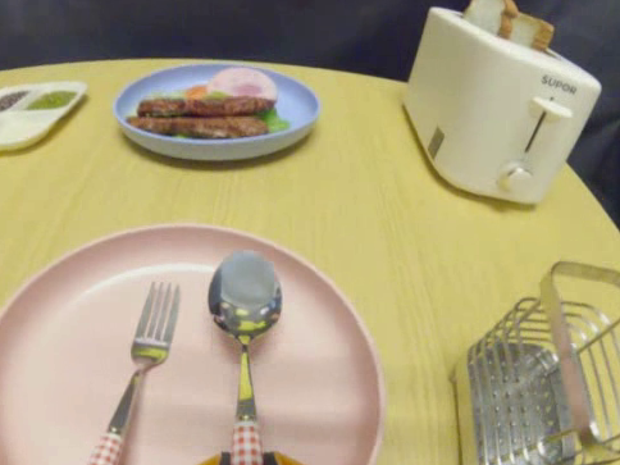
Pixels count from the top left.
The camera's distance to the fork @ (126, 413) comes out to 15.6 centimeters.
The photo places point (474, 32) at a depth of 29.8 centimeters.
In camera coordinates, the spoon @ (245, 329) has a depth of 18.5 centimeters.
